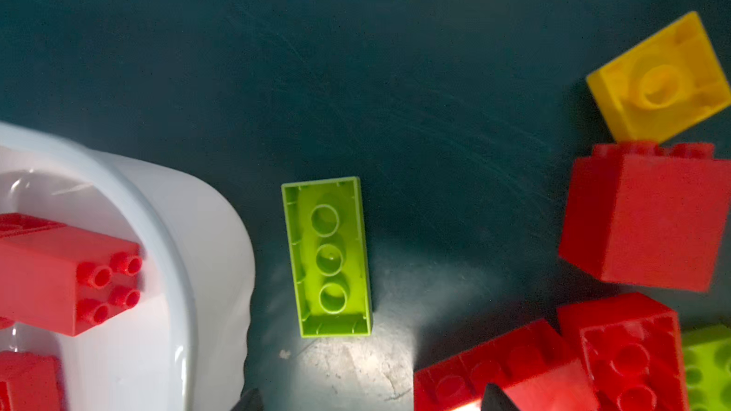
[request] Hit the yellow lego located at x=662, y=87 sideways toward the farthest side edge of the frame. Which way is that, left or right?
[reply] left
[request] Zoomed in at the bottom of this image and scrolling up, which of the yellow lego located at x=662, y=87 or the lime green lego located at x=321, y=205 comes into view first?
[reply] the lime green lego
[request] If I'm facing the camera, should I look to my left or right of the lime green lego located at x=321, y=205 to find the yellow lego located at x=662, y=87?
[reply] left
